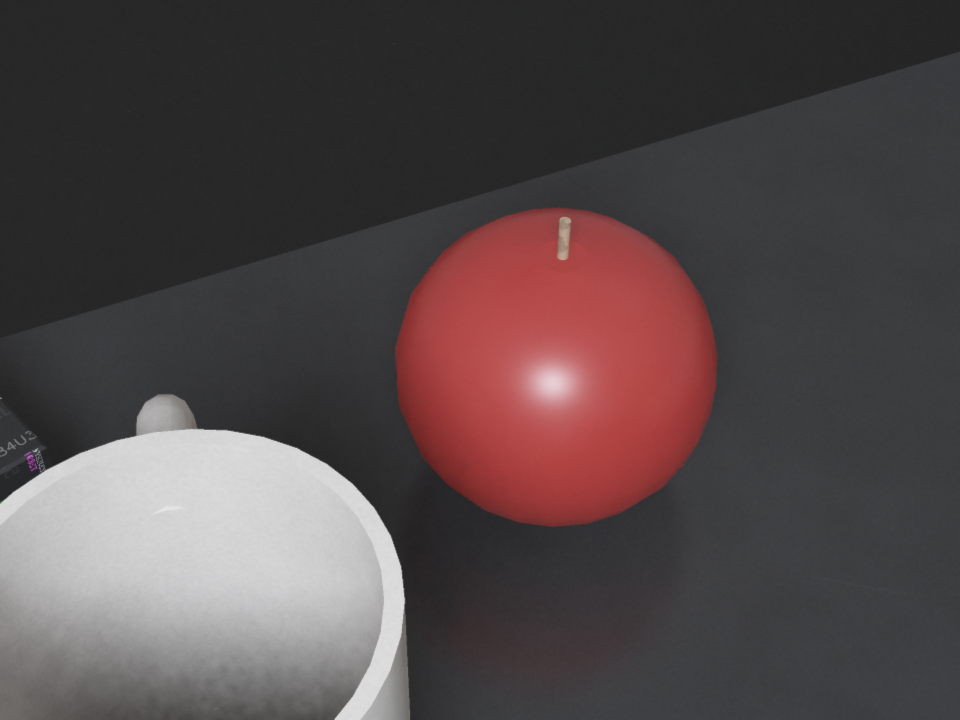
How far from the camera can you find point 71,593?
0.246m

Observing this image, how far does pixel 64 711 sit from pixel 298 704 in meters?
0.049

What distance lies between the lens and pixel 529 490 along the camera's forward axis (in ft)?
1.041

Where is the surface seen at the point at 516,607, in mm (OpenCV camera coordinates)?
(8, 58, 336)

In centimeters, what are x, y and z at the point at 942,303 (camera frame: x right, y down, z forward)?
(13.1, -1.6, 40.9)

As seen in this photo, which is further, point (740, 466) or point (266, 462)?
point (740, 466)

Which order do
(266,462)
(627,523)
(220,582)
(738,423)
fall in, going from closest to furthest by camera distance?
1. (266,462)
2. (220,582)
3. (627,523)
4. (738,423)

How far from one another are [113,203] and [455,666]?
1.312m

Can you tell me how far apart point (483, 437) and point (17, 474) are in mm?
109

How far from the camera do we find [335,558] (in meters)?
0.242

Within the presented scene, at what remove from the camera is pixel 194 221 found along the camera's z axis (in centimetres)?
153.6

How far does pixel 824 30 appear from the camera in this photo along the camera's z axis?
5.911 feet

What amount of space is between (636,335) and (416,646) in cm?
8.7

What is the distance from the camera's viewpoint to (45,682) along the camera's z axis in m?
0.250

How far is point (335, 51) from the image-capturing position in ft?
5.770

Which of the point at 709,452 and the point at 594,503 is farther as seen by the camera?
the point at 709,452

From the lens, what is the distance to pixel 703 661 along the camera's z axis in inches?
12.86
